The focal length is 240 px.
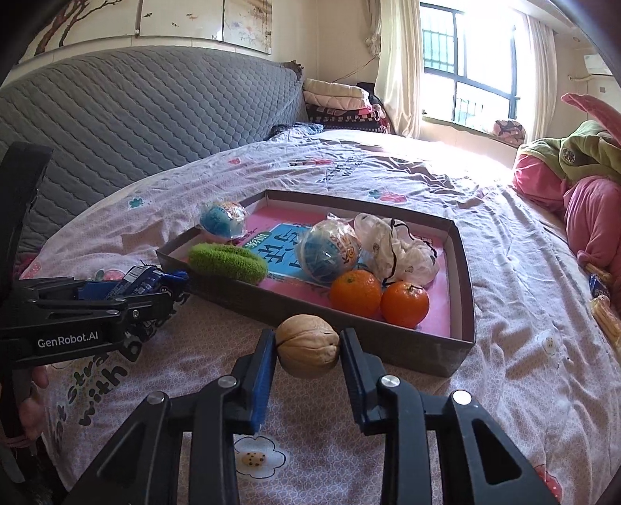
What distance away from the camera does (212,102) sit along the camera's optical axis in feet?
2.843

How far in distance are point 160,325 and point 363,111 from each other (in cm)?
196.1

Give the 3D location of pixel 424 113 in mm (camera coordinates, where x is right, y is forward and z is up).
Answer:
(1348, 2319, 1696)

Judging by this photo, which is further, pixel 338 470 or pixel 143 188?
pixel 143 188

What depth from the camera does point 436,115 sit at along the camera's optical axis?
2503 mm

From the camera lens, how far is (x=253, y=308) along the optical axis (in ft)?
0.608

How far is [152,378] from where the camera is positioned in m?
0.137

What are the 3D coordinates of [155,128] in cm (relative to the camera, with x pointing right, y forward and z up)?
(-54.4, 64.8, 45.2)

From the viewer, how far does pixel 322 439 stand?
4.29 inches

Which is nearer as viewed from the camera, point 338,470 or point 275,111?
point 338,470

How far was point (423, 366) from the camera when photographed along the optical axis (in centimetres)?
14.1

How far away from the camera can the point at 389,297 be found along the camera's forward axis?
0.558 ft

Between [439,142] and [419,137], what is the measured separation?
0.759 feet

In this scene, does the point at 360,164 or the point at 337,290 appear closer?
the point at 337,290

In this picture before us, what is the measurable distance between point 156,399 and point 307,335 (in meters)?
0.071

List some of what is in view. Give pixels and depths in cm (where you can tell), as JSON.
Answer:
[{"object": "pink patterned sheet", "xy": [509, 254], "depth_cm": 28.0}, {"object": "grey quilted headboard", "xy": [134, 115], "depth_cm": 55.4}, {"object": "white crumpled bag", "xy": [395, 249], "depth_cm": 18.3}, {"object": "green fuzzy ring", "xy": [227, 261]}, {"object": "walnut", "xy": [307, 346], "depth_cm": 10.2}]

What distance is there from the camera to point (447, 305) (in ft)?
0.631

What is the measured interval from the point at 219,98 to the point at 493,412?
4.167ft
